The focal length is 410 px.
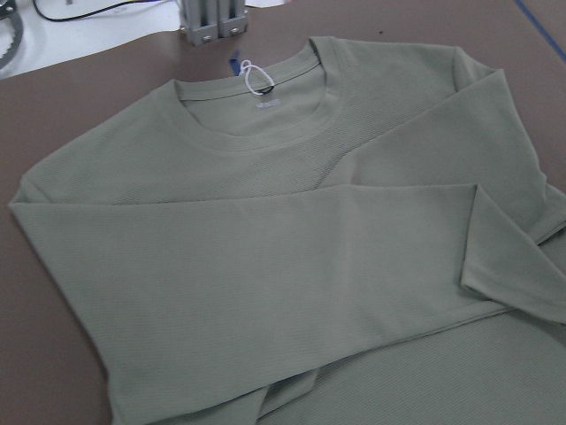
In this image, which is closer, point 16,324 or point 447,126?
point 16,324

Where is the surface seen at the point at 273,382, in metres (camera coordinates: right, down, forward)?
(-0.008, 0.135, 0.331)

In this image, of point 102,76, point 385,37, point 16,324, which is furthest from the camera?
point 385,37

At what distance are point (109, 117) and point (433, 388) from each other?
39.1 centimetres

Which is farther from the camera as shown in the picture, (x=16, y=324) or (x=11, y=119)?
(x=11, y=119)

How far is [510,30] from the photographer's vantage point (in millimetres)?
524

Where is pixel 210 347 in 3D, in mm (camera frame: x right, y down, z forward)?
(-60, 109, 338)

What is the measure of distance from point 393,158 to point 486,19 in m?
0.261

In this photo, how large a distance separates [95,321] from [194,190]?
0.459 ft

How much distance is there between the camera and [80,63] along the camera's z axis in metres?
0.425

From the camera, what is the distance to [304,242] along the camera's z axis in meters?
0.383

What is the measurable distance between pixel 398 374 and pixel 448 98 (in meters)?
0.305

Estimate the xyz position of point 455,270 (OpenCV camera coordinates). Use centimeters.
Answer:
(16.4, 5.3, 39.2)

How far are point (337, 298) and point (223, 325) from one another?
0.335ft

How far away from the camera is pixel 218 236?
14.76 inches

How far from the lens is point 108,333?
0.334 meters

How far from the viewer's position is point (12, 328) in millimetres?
327

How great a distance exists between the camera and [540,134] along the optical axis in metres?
0.468

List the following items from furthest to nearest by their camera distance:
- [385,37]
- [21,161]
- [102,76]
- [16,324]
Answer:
1. [385,37]
2. [102,76]
3. [21,161]
4. [16,324]

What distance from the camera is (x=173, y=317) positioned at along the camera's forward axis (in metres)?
0.344

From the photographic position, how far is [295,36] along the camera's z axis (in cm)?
47.5

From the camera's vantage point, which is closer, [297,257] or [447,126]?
[297,257]

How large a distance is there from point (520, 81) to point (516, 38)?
70mm
